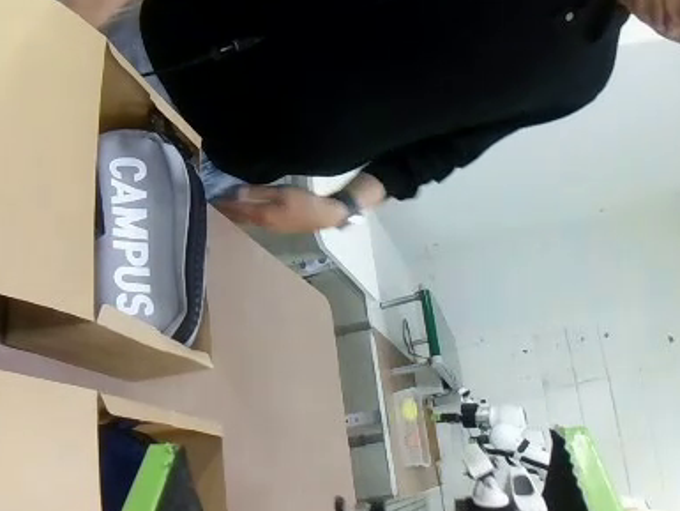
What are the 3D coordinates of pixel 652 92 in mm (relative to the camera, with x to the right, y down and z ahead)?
(1507, -801, 2789)

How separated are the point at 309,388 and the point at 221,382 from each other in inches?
13.02

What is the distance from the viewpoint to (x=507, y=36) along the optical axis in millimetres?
671

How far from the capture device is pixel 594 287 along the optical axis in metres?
3.484

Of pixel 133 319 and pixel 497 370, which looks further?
pixel 497 370

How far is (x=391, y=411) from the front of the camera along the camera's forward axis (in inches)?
80.61

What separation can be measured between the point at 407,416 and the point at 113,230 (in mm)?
1804

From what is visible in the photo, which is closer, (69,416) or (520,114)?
(69,416)

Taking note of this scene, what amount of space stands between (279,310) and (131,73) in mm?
558

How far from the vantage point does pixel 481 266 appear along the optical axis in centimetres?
370.0

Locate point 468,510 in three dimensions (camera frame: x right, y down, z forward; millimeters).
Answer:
(139, 276, 649)

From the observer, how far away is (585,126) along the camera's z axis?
2986 millimetres

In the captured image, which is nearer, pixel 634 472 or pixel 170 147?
pixel 170 147

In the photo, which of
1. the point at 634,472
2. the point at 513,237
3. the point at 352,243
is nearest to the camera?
the point at 352,243

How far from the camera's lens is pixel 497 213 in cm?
356.9

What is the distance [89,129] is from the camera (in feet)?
1.441

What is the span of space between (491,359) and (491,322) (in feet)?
0.712

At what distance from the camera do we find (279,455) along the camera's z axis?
87.0 cm

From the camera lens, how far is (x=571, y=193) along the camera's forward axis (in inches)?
135.65

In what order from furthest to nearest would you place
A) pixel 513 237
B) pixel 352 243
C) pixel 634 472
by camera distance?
1. pixel 513 237
2. pixel 634 472
3. pixel 352 243

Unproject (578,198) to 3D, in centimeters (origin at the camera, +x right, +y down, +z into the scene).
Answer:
(136.1, -33.1, 349.0)

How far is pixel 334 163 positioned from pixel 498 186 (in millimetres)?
2650

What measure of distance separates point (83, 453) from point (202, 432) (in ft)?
0.516
